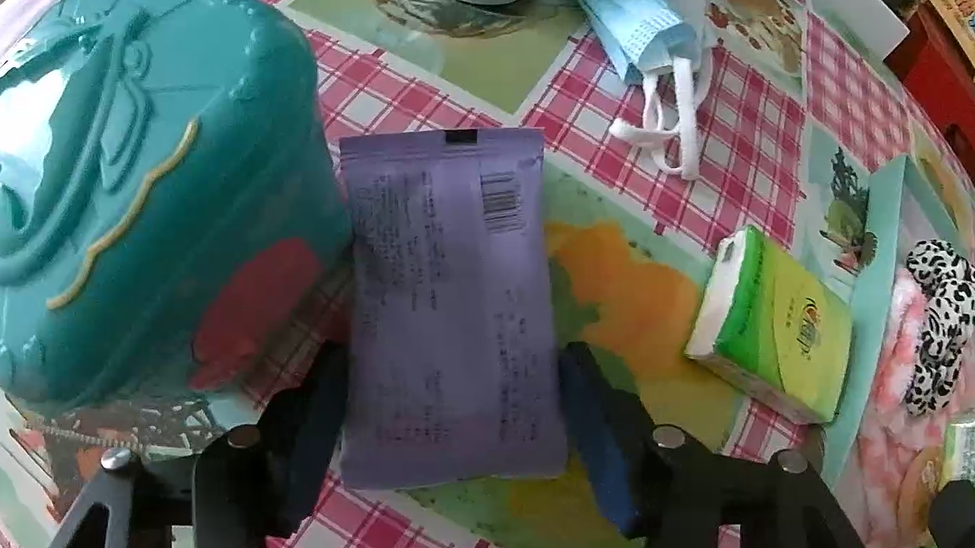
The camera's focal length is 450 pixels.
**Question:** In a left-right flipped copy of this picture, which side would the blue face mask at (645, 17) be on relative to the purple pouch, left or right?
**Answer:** left

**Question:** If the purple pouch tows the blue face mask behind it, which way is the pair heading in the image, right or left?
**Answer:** left

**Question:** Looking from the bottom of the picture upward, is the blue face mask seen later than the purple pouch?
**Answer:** yes

